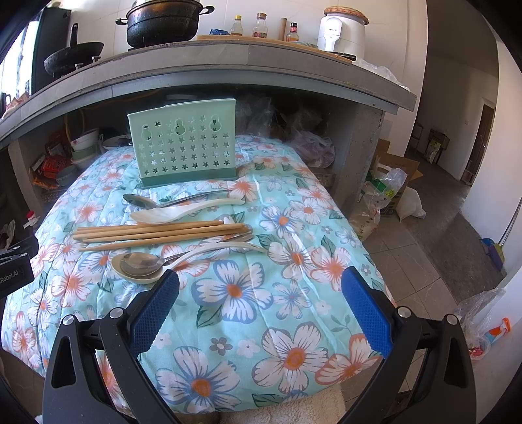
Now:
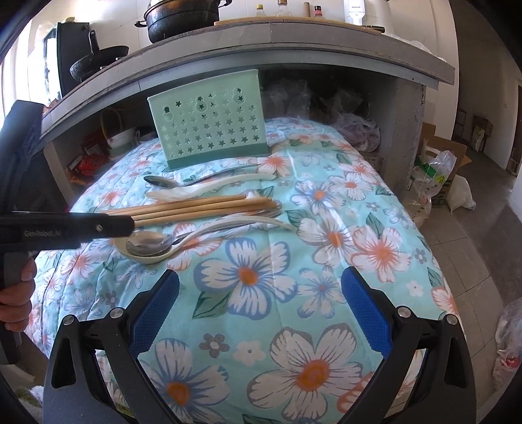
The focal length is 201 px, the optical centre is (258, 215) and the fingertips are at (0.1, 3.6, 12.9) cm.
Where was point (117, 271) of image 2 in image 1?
[115, 291]
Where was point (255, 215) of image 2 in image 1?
[232, 239]
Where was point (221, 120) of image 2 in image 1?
[196, 144]
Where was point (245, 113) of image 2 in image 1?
[219, 140]
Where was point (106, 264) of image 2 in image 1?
[101, 285]
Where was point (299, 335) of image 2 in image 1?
[280, 332]
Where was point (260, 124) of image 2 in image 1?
[231, 150]
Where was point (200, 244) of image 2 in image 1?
[189, 265]
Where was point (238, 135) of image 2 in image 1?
[211, 159]
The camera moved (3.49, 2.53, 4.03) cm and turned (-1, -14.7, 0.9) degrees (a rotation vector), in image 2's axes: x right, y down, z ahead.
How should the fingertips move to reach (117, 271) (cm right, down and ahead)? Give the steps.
Same point in image 1: (115, 291)
Lens distortion: noticeable, but triangulation still works here
Without the rotation = (115, 291) rotated by (1, 14.7, -0.9) degrees = (183, 279)
Shift in x = 183 - 117 = 66 px
Pixels from centre = 183 - 258 = -75 px
Depth = (focal length · move right - pixels from centre · move ahead) / shift = (201 · 3.49 - (-75) · 4.03) / 66 = (701.49 - (-302.25)) / 66 = 1003.74 / 66 = 15.2 cm
Right of the camera ≈ -13.5 cm
Down from the camera ≈ 5.3 cm
From the fingertips = (right, down, depth) - fingertips = (-13.5, 5.3, 15.2) - (0.1, 3.6, 12.9) = (-13.6, 1.7, 2.3) cm
Would the fingertips close on that exact spot? no
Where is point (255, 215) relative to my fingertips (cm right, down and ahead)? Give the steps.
Same point in image 1: (232, 239)
Lens distortion: small
Without the rotation = (232, 239) rotated by (1, 14.7, -0.9) degrees = (284, 235)
Shift in x = 284 - 255 = 29 px
Pixels from centre = 284 - 258 = 26 px
Depth = (focal length · move right - pixels from centre · move ahead) / shift = (201 · 3.49 - 26 · 4.03) / 29 = (701.49 - 104.78) / 29 = 596.71 / 29 = 20.6 cm
Right of the camera = (x - centre x) · depth / focal length = (255 - 258) · 20.6 / 201 = -0.3 cm
Down from the camera = (y - centre y) · depth / focal length = (215 - 215) · 20.6 / 201 = 0.0 cm
From the fingertips = (right, down, depth) - fingertips = (-0.3, 0.0, 20.6) - (0.1, 3.6, 12.9) = (-0.4, -3.6, 7.7) cm
Would the fingertips close on that exact spot? no
